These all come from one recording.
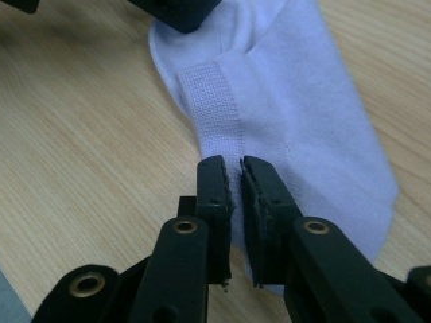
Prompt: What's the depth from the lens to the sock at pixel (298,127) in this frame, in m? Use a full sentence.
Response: Relative to the camera, the sock at pixel (298,127) sits at a depth of 0.098 m.

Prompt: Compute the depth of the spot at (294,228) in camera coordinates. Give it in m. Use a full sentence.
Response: From the lens, the spot at (294,228) is about 0.067 m away.

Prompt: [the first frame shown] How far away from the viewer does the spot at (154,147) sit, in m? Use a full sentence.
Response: The range from the camera to the spot at (154,147) is 0.125 m.

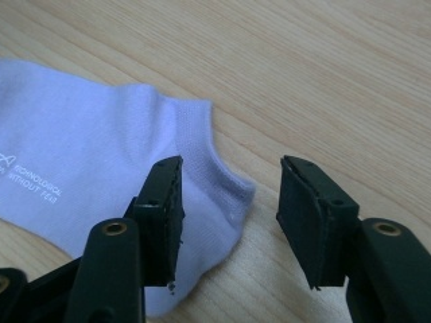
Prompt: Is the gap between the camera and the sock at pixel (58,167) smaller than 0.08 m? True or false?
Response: False.

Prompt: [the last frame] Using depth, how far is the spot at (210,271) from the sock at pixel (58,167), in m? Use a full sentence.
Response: The sock at pixel (58,167) lies at a distance from the spot at (210,271) of about 0.084 m.

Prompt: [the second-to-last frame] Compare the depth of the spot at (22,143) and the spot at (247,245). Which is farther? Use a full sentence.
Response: From the camera's viewpoint, the farther of the spot at (22,143) and the spot at (247,245) is the spot at (22,143).

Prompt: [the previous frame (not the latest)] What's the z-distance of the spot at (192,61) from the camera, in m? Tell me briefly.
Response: The spot at (192,61) is at a depth of 0.118 m.

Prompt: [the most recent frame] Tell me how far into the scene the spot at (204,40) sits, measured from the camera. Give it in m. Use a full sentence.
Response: The camera is separated from the spot at (204,40) by 0.171 m.

